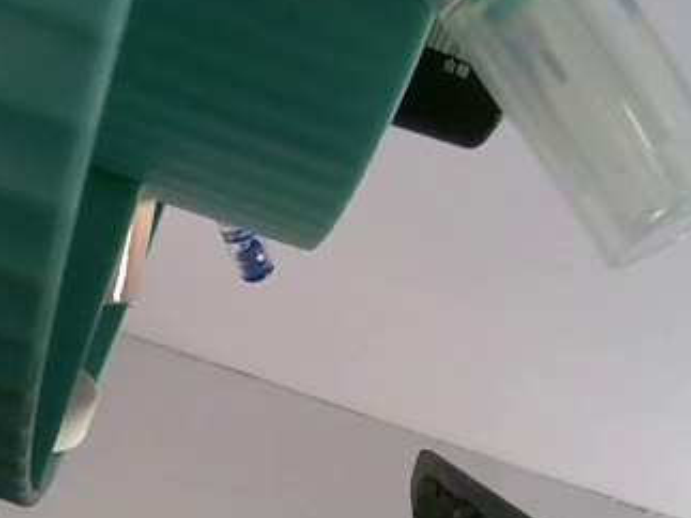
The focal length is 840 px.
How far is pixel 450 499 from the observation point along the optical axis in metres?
0.124

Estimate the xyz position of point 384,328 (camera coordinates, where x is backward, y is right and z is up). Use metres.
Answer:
(-0.564, 0.024, -0.047)

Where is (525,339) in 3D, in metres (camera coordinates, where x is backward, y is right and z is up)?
(-0.558, 0.114, -0.053)

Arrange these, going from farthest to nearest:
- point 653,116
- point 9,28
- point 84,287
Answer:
point 84,287, point 653,116, point 9,28

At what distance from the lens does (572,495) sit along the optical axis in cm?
65.2

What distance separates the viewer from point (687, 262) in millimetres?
505

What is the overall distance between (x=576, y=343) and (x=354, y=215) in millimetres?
172

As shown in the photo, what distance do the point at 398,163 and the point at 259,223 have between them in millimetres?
369

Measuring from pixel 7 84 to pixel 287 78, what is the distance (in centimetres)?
5.0

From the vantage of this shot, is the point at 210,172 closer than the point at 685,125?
No

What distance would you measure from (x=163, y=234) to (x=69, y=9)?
496 millimetres

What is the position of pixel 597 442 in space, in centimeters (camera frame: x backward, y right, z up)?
(-62.2, 18.1, -13.3)

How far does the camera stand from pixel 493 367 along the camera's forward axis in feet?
1.904

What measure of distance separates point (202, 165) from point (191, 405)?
1.607 ft

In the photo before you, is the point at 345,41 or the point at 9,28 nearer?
the point at 9,28

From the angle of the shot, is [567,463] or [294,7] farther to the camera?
[567,463]

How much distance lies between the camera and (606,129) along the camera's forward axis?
0.078 meters

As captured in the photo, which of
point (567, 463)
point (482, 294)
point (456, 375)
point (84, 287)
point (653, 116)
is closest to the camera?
point (653, 116)

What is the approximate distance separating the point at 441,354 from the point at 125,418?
0.716ft

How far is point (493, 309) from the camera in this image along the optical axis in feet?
1.783

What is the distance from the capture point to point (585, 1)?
0.255 ft

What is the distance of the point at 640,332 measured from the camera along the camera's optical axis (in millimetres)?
546

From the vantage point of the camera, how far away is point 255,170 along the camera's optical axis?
0.103 m
